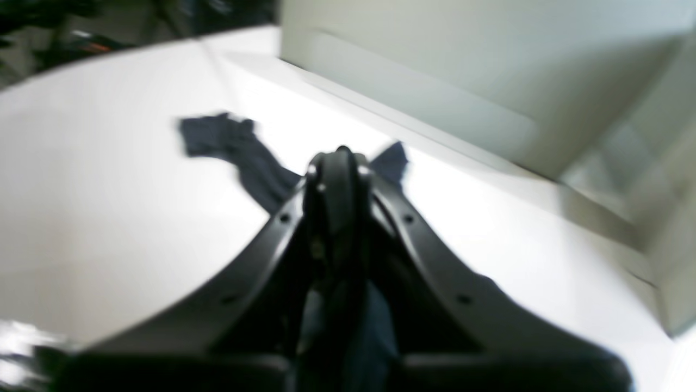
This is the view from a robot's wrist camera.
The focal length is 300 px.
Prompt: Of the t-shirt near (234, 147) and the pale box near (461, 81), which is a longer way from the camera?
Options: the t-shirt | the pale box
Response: the pale box

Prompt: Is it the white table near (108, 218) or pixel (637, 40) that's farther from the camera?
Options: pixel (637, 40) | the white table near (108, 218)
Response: pixel (637, 40)

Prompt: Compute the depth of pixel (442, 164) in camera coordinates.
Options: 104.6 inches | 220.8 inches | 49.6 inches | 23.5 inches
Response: 23.5 inches

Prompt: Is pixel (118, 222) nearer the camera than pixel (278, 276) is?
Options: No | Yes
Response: No

